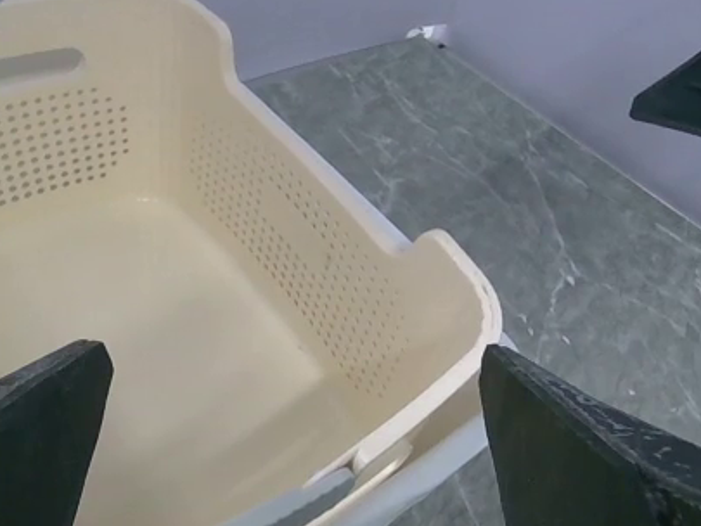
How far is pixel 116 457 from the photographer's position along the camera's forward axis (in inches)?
17.32

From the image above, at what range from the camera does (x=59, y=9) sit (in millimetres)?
448

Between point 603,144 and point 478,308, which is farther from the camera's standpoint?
point 603,144

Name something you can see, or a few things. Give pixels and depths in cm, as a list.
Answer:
- basket (113, 295): 52.7 cm

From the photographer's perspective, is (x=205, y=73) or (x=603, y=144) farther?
(x=603, y=144)

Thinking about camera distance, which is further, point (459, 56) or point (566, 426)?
point (459, 56)

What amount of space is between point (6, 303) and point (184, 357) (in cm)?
14.3

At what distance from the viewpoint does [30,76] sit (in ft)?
1.55

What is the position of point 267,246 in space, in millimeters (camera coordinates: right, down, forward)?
(-65, -13, 528)

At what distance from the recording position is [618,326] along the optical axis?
621 mm

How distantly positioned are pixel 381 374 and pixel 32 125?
0.31 m

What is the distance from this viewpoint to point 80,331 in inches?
19.64

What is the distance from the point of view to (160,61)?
510 mm

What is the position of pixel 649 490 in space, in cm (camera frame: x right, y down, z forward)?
(3.6, 2.8, 8.3)

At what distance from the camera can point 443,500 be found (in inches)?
18.55

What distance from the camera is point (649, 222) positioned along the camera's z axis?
2.412ft

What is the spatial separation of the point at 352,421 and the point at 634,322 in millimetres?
298

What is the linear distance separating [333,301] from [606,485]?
0.39 metres
